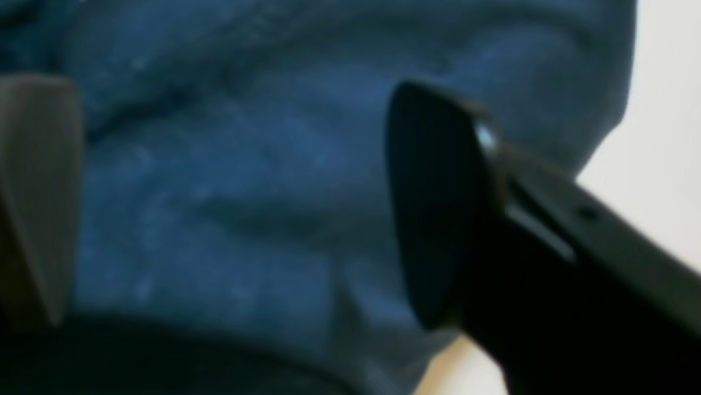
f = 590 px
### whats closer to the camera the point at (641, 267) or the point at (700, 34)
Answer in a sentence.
In this photo, of the point at (641, 267) and the point at (700, 34), the one closer to the camera is the point at (641, 267).

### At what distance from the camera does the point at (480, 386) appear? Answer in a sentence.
Measured from the camera, the point at (480, 386) is 20.7 cm away.

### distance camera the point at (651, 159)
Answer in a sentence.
In this image, the depth of the point at (651, 159) is roughly 23.9 cm.

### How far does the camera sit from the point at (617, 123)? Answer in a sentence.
From the lens, the point at (617, 123) is about 23.8 cm away.

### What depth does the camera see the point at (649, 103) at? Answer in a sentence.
The estimated depth of the point at (649, 103) from the camera is 24.4 cm.

